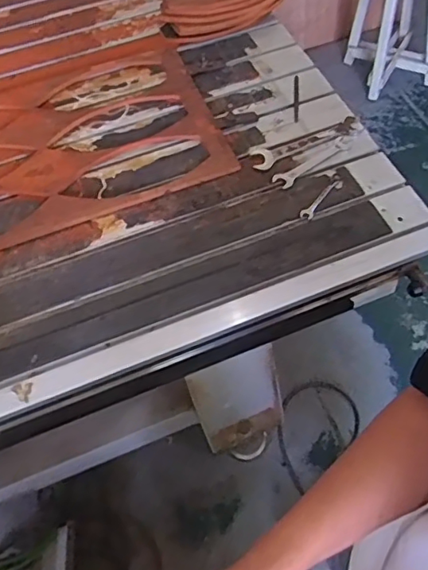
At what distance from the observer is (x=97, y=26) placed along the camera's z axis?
1.431 meters

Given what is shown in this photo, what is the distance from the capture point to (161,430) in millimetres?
1360

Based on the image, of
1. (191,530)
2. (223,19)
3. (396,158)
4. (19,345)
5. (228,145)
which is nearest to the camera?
(19,345)

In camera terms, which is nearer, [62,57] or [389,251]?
[389,251]

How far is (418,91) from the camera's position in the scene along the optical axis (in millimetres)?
2243

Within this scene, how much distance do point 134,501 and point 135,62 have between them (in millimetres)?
1133

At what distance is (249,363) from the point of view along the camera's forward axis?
58.29 inches

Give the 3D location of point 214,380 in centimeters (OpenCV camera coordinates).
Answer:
(0.3, 24.5, 146.7)

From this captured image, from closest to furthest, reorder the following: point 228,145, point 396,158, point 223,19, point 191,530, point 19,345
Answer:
point 19,345 → point 228,145 → point 223,19 → point 191,530 → point 396,158

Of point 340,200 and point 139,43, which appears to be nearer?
point 340,200

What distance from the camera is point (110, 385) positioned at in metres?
0.958

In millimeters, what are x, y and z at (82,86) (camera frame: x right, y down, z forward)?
(-310, -469, 1281)

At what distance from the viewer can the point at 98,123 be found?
121.0 cm

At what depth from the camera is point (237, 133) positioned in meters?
1.147

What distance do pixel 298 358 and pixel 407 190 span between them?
730 mm

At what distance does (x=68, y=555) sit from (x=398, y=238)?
1.102 meters

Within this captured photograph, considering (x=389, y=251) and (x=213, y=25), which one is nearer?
(x=389, y=251)

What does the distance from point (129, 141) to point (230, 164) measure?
0.778ft

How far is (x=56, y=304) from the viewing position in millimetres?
987

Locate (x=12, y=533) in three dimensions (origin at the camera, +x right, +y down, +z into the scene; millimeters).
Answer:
(-484, 595, 1416)

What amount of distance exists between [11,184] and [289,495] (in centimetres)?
105.0

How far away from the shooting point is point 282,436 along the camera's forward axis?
1.554 meters

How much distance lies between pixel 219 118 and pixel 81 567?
1.133m
